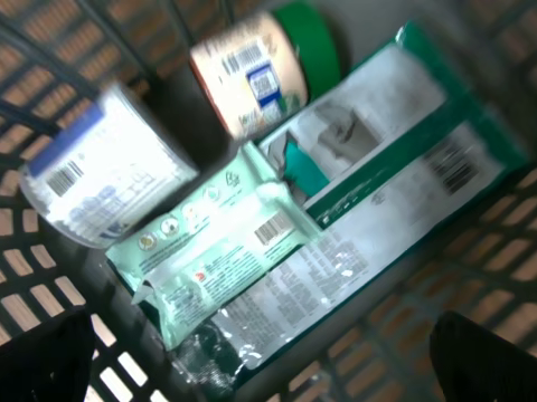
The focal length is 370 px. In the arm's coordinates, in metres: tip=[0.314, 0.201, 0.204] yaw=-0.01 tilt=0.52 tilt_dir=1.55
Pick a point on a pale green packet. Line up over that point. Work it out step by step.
Pale green packet: pixel (247, 240)
Spot straight below the gripper: (263, 265)
Offset right in the image ~ -0.011 m
Offset up in the image ~ 0.017 m
Image right, in the arm's axes = (cos(yaw), sin(yaw)) = (cos(-0.01), sin(-0.01)) = (1.000, -0.010)
Image up, in the arm's axes = (-sin(yaw), cos(yaw)) = (0.010, 1.000)
Move = offset right * image right + offset up * image up = -0.011 * (1.000, -0.010) + 0.017 * (0.010, 1.000) = (-0.011, 0.017) m
Goal = tip + move = (0.314, 0.201) + (-0.011, 0.017) = (0.303, 0.218) m
Length of the move = sqrt((-0.011)**2 + 0.017**2) = 0.02025 m
Lined up already (within 0.02 m)? 0.02025 >= 0.02, so no
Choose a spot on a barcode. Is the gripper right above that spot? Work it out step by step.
Barcode: pixel (451, 165)
Spot straight below the gripper: (263, 265)
Offset right in the image ~ 0.138 m
Offset up in the image ~ 0.073 m
Image right, in the arm's axes = (cos(yaw), sin(yaw)) = (cos(-0.01), sin(-0.01)) = (1.000, -0.010)
Image up, in the arm's axes = (-sin(yaw), cos(yaw)) = (0.010, 1.000)
Move = offset right * image right + offset up * image up = 0.138 * (1.000, -0.010) + 0.073 * (0.010, 1.000) = (0.139, 0.072) m
Goal = tip + move = (0.314, 0.201) + (0.139, 0.072) = (0.453, 0.273) m
Length of the move = sqrt(0.139**2 + 0.072**2) = 0.157 m
Lined up (within 0.02 m)? 0.157 >= 0.02, so no
